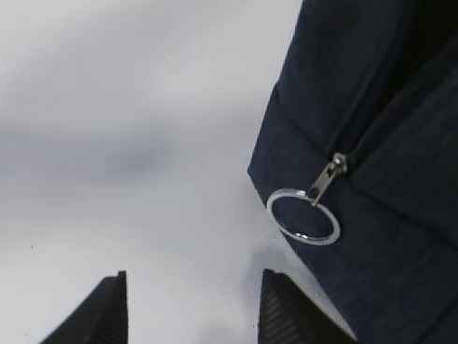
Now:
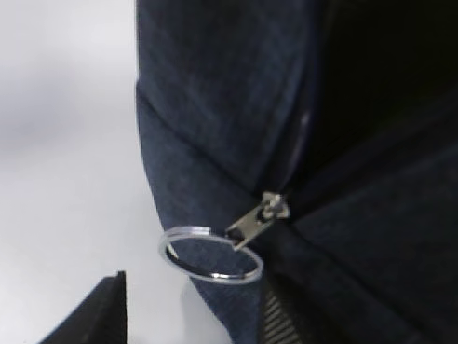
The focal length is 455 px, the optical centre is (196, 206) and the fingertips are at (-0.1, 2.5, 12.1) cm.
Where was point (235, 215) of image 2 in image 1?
[315, 175]
